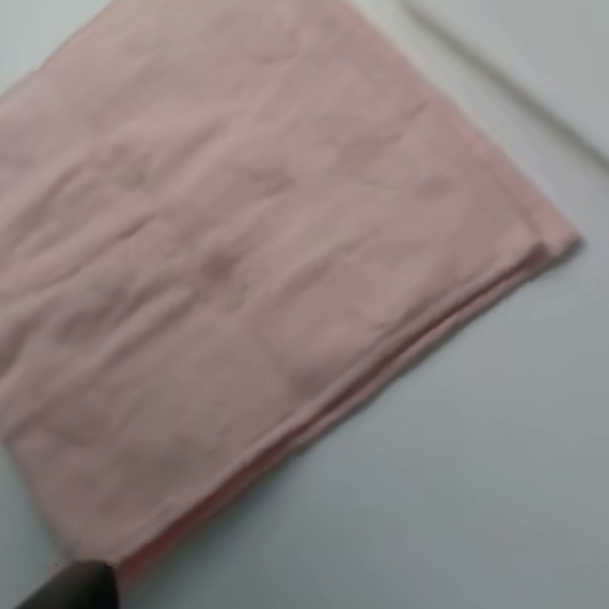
How far to the left or right of where the gripper is pointing is the pink towel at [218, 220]? Reply in plain English. The side offset from the fingertips to the pink towel works out to 5.4 cm left.
Tell me the along-axis distance from the gripper's tips to the pink towel. Reply in plain English. The pink towel lies ahead of the gripper tips, along the gripper axis, by 25.8 cm.
